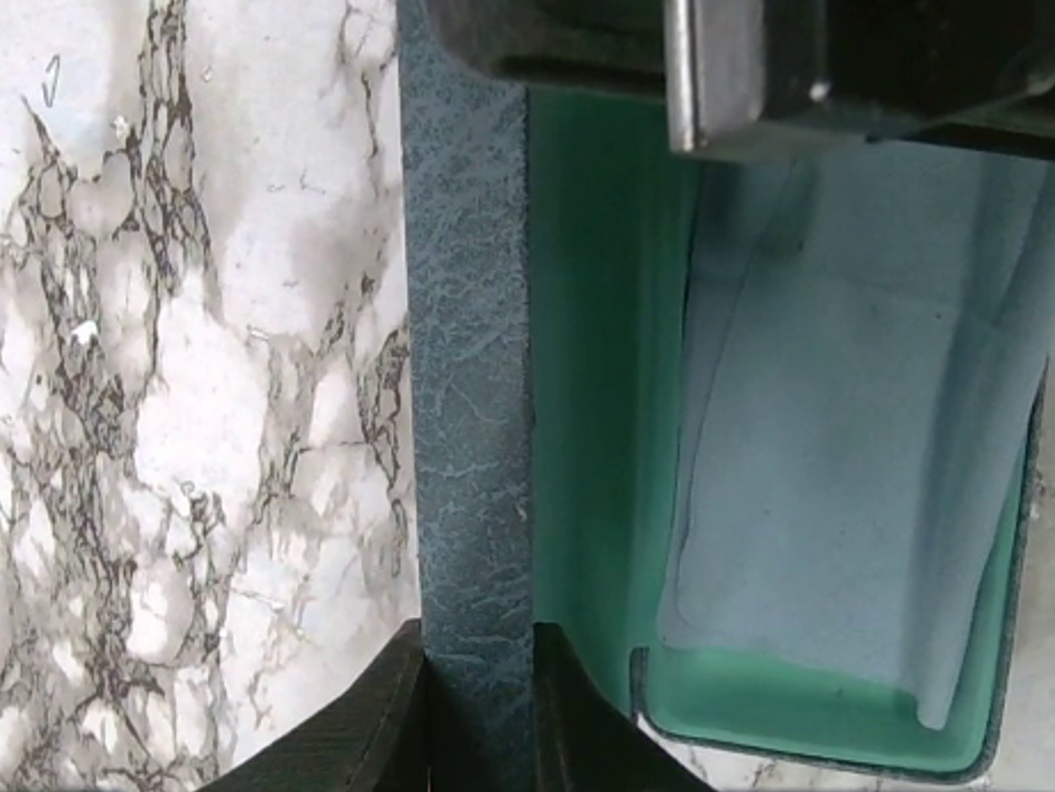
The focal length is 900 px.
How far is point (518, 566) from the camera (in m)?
0.112
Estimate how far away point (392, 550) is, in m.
0.229
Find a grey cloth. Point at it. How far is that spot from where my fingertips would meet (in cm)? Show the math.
Where the fingertips would meet: pixel (486, 642), depth ≈ 14.9 cm
Grey cloth: pixel (877, 287), depth ≈ 15.8 cm
Ahead = object depth - fingertip depth = 15.8 - 14.9 = 0.9 cm
Right of the fingertips ≈ 6.9 cm
Down from the fingertips ≈ -6.1 cm
Distance = √(ahead² + right² + down²) = √(0.9² + 6.9² + (-6.1)²) = 9.3 cm
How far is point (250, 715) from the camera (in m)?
0.268
